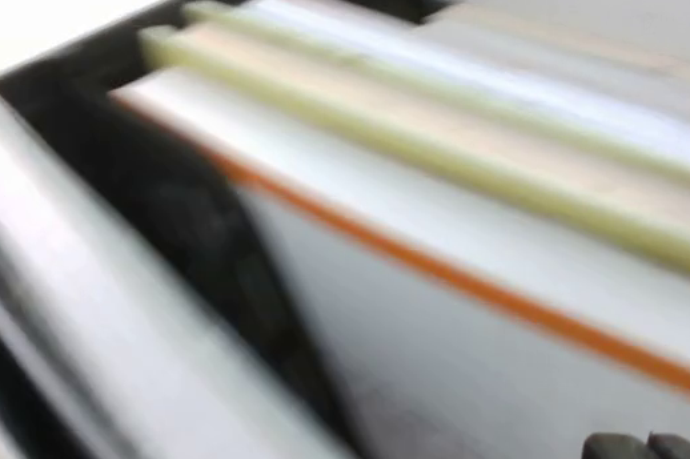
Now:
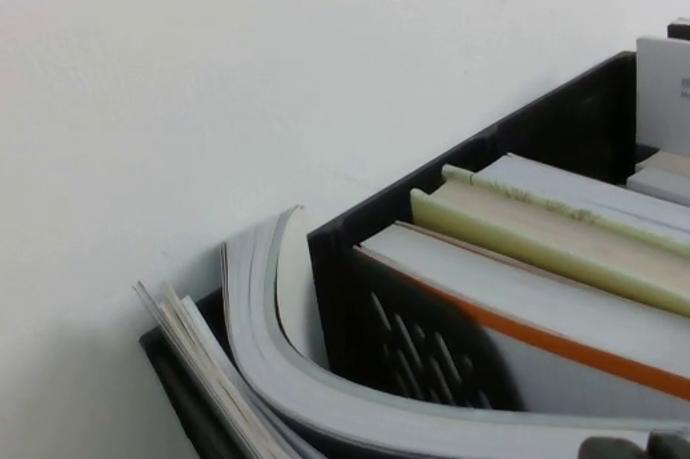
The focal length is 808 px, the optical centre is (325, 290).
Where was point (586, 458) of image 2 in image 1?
on the gripper
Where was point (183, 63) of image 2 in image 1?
out of view
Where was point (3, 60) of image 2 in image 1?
out of view
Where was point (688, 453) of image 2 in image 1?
on the gripper
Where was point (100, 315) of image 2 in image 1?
out of view
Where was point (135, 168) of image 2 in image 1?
out of view
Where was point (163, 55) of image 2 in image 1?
out of view
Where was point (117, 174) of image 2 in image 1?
out of view
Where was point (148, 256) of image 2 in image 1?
out of view
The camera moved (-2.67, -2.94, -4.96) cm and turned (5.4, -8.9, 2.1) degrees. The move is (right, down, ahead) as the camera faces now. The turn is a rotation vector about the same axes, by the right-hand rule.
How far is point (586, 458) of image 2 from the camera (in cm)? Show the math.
Same point in image 1: it moves with the camera, so can't triangulate
Estimated depth: about 11.1 cm
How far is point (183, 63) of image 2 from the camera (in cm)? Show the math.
Same point in image 1: out of view, so can't triangulate
Estimated depth: about 21.8 cm
